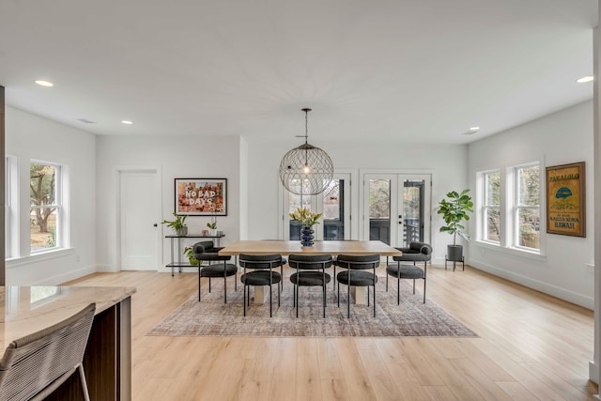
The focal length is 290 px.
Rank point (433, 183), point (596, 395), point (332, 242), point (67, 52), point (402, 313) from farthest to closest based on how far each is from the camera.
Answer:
point (433, 183) → point (332, 242) → point (402, 313) → point (67, 52) → point (596, 395)

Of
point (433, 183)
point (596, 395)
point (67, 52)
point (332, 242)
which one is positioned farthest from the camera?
point (433, 183)

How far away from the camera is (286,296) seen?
426cm

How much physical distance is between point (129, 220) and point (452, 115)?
608 cm

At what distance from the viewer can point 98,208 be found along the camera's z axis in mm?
5676

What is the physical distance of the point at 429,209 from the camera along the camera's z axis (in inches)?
254

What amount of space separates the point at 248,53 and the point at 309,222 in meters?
2.23

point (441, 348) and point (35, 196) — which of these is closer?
point (441, 348)

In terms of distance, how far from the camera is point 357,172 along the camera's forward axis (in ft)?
21.1

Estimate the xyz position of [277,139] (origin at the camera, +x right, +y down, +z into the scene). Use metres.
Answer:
(-0.48, -1.27, 6.04)

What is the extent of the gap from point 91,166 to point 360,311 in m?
5.55

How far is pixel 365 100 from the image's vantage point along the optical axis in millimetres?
3662

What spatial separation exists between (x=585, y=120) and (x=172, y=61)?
4997 mm

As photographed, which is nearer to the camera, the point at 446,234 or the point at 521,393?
the point at 521,393

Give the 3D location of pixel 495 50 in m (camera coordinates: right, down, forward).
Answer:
(1.65, -1.27, 2.45)

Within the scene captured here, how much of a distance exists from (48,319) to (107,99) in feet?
10.7

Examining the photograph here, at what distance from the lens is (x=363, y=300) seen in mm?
3934

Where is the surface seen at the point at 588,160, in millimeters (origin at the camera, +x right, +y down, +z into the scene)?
(3692, -518, 3715)

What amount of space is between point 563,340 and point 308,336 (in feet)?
8.33

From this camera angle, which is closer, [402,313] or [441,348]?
[441,348]

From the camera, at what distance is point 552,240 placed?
4250 millimetres

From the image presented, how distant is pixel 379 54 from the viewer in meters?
2.54

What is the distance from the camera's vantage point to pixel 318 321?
131 inches
